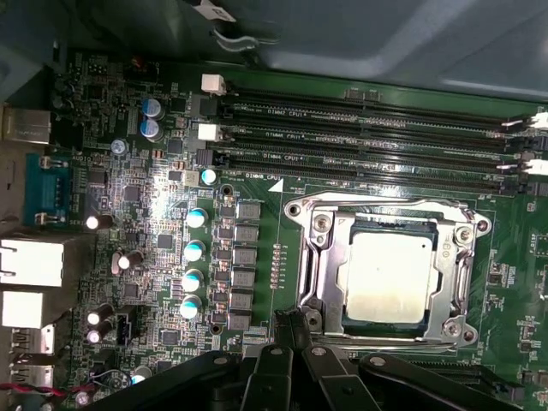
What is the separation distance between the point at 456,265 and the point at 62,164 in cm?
19.1

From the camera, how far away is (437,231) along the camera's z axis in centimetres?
16.1

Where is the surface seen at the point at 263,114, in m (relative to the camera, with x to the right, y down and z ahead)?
(-0.004, -0.045, 0.158)

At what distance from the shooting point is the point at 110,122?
0.508ft

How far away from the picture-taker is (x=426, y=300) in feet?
0.539

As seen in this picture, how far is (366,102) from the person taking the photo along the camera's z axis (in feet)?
0.525

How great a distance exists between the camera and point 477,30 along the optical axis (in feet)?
0.361

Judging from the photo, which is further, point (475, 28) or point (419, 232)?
point (419, 232)

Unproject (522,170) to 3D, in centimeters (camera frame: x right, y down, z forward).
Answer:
(11.6, -1.9, 15.5)

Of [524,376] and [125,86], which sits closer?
[125,86]

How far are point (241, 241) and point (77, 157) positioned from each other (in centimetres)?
8.5

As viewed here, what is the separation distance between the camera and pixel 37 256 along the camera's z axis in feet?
0.418

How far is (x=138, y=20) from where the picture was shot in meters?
0.120

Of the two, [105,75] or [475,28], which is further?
[105,75]

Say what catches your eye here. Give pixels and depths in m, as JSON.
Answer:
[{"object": "silver square cpu", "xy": [390, 278], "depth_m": 0.160}, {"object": "green motherboard", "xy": [163, 196], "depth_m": 0.159}]

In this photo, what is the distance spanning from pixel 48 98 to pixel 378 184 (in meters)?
0.155

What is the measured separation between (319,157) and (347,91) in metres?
0.033

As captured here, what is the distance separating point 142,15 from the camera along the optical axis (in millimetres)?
117
